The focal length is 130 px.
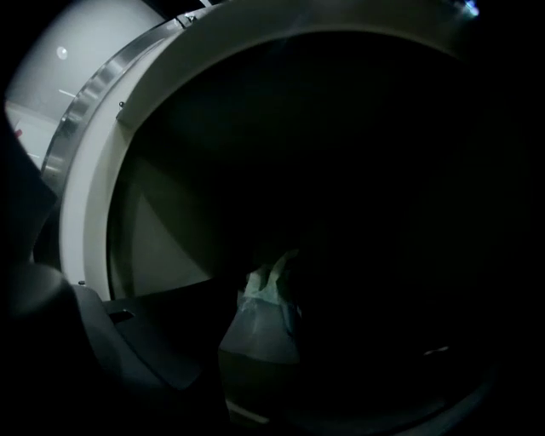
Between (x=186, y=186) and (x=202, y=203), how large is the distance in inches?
1.75

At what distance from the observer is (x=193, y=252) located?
21.1cm

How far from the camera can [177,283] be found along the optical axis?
17.7cm

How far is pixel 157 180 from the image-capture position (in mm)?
135

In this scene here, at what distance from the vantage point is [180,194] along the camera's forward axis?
0.174m

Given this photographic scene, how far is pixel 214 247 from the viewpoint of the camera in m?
0.262

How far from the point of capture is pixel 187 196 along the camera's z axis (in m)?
0.188

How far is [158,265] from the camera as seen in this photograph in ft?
0.480

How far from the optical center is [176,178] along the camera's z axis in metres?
0.163

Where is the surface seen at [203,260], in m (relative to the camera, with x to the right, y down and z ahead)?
(-0.137, 0.088, 0.234)

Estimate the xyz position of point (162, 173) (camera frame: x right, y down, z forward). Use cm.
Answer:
(-14.9, -6.0, 14.0)

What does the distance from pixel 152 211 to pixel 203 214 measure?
0.307 feet

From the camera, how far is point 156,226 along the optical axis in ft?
0.468

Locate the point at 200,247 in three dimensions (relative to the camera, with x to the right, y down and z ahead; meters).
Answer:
(-0.136, 0.059, 0.226)
